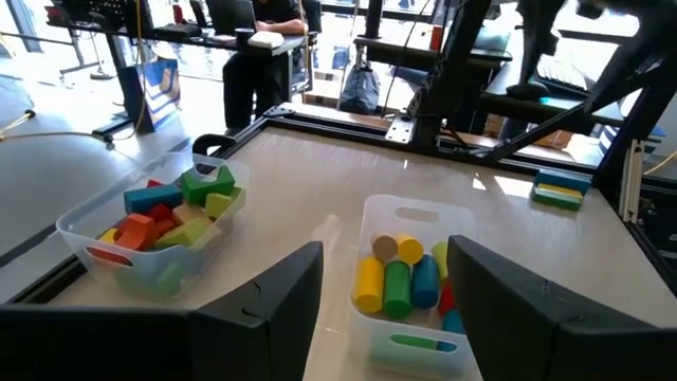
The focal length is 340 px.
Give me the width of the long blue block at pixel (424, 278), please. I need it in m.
It's about 0.029 metres across.
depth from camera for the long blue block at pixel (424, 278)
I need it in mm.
387 millimetres.
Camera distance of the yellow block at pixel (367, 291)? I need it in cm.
I'd estimate 36.9 centimetres.
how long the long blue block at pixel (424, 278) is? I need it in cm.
Best guess, 6.3 centimetres.
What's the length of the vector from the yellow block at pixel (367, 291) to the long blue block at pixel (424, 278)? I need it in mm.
Around 69 millimetres.
